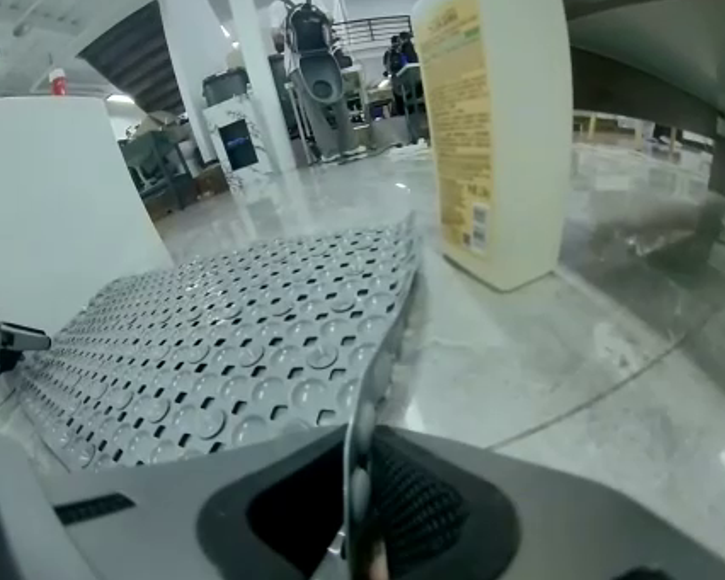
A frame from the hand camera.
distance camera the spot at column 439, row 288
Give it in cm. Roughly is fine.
20 centimeters
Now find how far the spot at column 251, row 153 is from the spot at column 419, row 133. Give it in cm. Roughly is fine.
188 centimeters
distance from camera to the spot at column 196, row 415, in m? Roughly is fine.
0.12 meters
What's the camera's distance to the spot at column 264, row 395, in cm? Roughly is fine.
12 centimeters
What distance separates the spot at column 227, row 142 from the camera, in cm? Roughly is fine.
205 centimeters
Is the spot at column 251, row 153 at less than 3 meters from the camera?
yes
